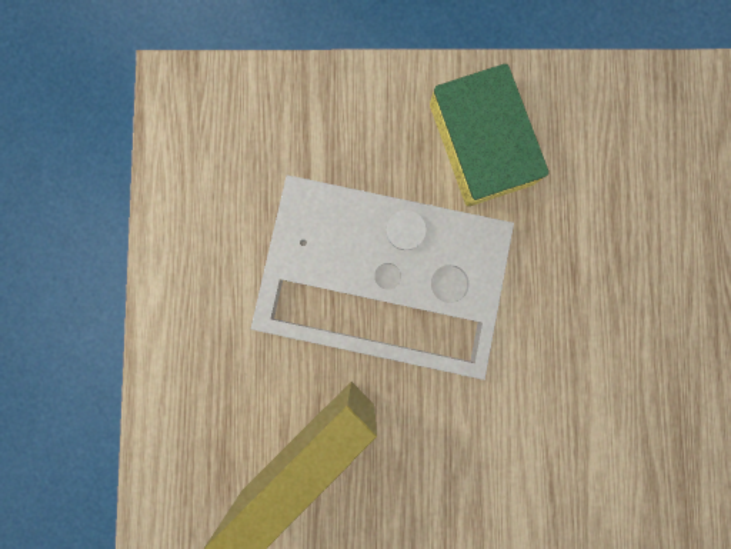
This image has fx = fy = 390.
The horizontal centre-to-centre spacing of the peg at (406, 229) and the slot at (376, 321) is 7.5 cm.
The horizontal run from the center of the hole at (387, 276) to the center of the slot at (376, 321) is 3.6 cm.
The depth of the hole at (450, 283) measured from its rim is 0.7 cm.
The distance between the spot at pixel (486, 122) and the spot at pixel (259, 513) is 31.4 cm.
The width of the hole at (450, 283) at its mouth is 3.0 cm.
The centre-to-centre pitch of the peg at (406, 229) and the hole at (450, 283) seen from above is 5.5 cm.
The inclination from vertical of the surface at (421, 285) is 90 deg.
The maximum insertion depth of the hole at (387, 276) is 0.6 cm.
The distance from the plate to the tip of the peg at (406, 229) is 0.7 cm.
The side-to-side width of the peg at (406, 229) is 3.1 cm.
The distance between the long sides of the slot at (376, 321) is 3.3 cm.
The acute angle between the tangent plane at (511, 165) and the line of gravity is 90 deg.
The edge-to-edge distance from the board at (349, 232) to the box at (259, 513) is 2.5 cm.
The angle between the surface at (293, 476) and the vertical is 90 deg.
